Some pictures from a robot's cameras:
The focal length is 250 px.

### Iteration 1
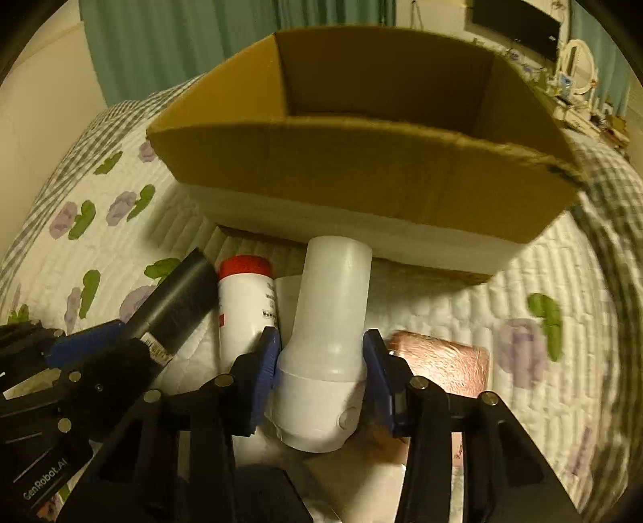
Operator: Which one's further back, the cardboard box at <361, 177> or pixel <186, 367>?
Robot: Pixel <186, 367> is farther.

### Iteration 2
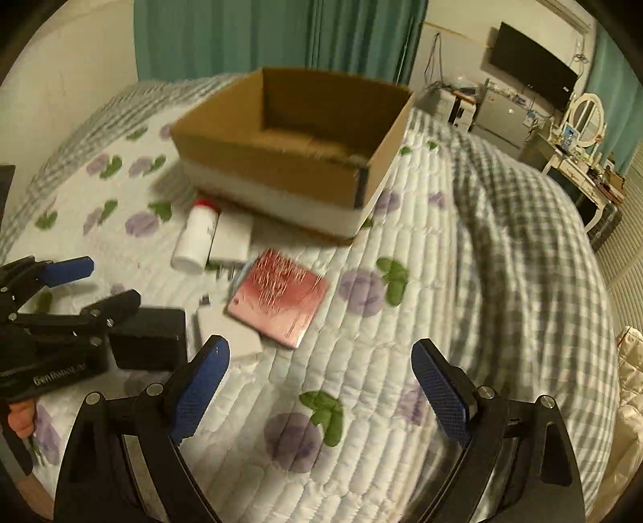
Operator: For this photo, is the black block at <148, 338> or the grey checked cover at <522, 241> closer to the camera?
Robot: The closer one is the black block.
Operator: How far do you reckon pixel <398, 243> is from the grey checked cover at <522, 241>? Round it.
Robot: They're about 6 inches apart.
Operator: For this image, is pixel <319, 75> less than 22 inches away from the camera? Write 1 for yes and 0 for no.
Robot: 1

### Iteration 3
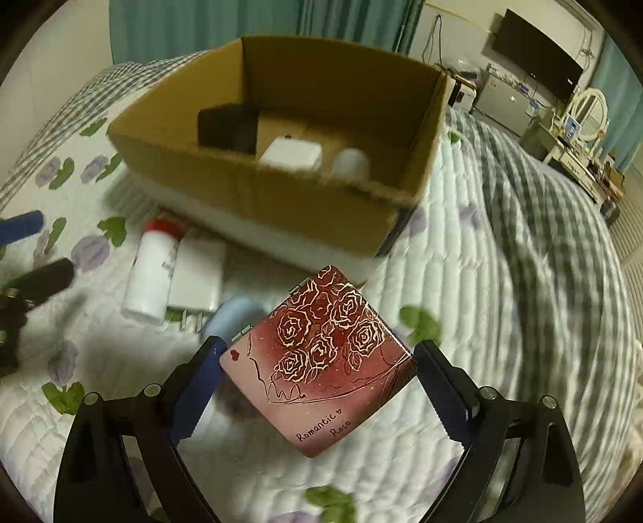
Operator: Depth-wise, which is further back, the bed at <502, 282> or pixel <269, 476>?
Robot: I think the bed at <502, 282>.
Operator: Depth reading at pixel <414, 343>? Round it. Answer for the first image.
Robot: Depth: 4 inches.
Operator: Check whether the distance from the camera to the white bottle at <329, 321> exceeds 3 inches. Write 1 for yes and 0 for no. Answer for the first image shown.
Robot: 1
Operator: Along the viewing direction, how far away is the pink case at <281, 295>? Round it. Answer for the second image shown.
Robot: Somewhere near 8 inches.
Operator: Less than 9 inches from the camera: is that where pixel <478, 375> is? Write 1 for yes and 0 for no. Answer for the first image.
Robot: 1
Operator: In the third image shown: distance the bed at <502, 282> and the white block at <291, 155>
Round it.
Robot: About 8 inches.
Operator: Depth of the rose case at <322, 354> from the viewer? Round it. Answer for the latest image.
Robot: It's about 4 inches away.
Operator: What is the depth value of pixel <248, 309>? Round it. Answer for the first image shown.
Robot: Roughly 5 inches.
